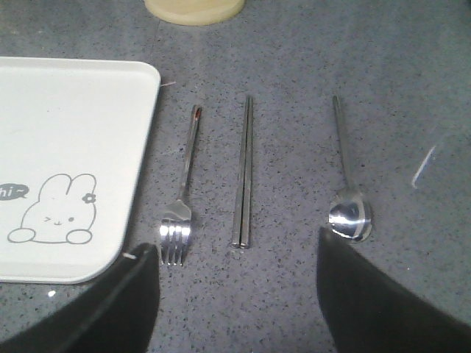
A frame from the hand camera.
gripper lateral delta to the spoon at (x=350, y=215) ... Right: 9.8 cm
the shiny silver fork at (x=175, y=227) depth along approach from the jaw tips ... 17.0 cm
forward end effector travel left to the spoon at (x=350, y=215) ... 18.5 cm
